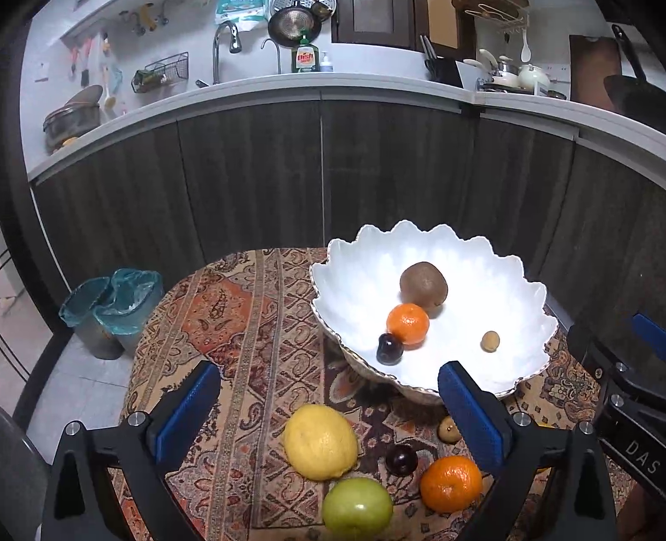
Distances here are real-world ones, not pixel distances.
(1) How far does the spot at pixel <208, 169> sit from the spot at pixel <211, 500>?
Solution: About 74 cm.
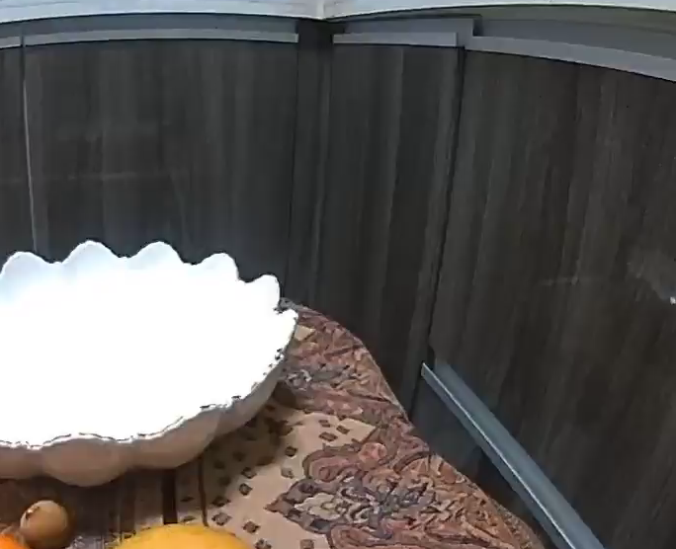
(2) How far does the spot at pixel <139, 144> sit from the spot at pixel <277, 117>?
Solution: About 21 cm.
